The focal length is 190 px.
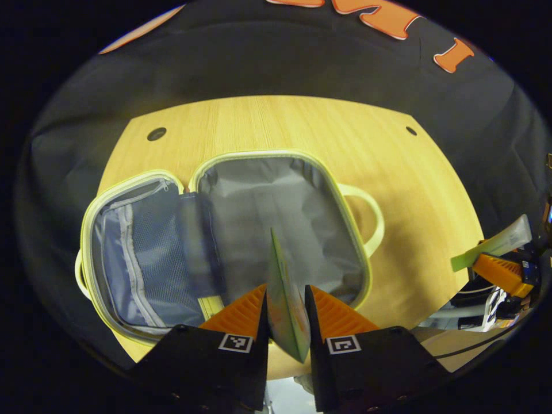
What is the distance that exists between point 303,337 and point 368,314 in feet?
0.92

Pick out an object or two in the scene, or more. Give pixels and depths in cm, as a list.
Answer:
- pale-yellow suitcase (221, 230): 29.4 cm
- green tube (283, 293): 10.3 cm
- wooden table (417, 190): 39.8 cm

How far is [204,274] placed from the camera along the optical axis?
202mm

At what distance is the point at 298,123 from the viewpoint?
0.45m

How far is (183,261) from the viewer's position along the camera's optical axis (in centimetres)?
23.1

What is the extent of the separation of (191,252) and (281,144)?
12.66 inches

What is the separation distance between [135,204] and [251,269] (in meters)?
0.24

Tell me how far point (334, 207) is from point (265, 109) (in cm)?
38.6

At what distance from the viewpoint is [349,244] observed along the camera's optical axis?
0.26 meters

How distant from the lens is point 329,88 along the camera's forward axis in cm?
47.2

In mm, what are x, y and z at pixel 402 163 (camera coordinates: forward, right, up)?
(436, 370, 150)

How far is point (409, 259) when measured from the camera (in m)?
0.31

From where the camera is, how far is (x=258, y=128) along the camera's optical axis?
420 millimetres

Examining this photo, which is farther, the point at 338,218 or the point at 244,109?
the point at 244,109

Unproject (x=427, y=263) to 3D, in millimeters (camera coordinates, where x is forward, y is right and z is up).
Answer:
(305, 354, -150)

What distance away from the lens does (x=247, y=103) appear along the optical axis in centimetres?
46.7

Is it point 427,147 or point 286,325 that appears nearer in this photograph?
point 286,325

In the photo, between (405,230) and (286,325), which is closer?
(286,325)
